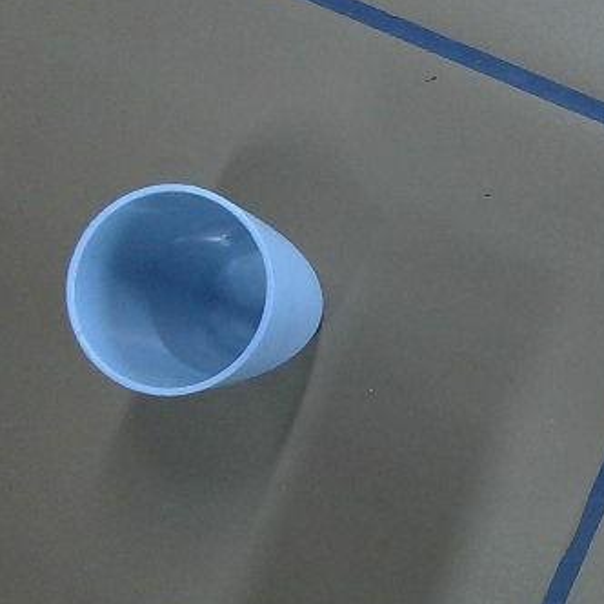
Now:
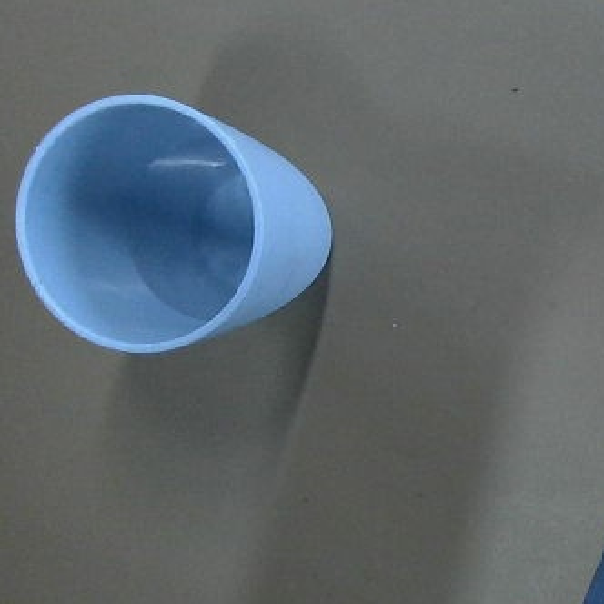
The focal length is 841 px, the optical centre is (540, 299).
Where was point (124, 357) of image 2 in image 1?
[132, 405]
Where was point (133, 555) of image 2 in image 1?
[118, 588]
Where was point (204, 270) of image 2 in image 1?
[211, 332]
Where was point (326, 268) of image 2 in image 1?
[315, 338]
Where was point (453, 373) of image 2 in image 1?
[420, 434]
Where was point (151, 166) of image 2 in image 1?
[177, 242]
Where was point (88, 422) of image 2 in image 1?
[90, 464]
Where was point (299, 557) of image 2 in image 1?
[269, 596]
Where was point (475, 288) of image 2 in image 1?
[443, 361]
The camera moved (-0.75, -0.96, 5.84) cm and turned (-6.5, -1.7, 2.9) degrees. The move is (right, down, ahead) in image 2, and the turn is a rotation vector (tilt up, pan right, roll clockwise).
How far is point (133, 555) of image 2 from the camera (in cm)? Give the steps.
Match in image 1: (118, 588)
Lens distortion: small
With the camera's turn undone = (118, 588) rotated by (6.5, 1.7, -2.9) degrees = (174, 501)
Parallax in y = 501 - 555 = -54 px
Pixels from centre = 501 - 299 = 202 px
Depth = (focal length × move down - pixels from centre × move ahead) / parallax = (841 × (-0.96) - 202 × 5.84) / (-54) = (-807.36 - 1179.68) / (-54) = -1987.04 / (-54) = 36.8 cm
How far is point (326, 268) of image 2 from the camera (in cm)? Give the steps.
Match in image 1: (315, 338)
Lens distortion: small
With the camera's turn undone = (315, 338) rotated by (6.5, 1.7, -2.9) degrees = (341, 253)
Parallax in x = 341 - 326 = 15 px
Pixels from centre = 341 - 540 = -199 px
Depth = (focal length × move right - pixels from centre × move ahead) / parallax = (841 × (-0.75) - (-199) × 5.84) / 15 = (-630.75 - (-1162.16)) / 15 = 531.41 / 15 = 35.4 cm
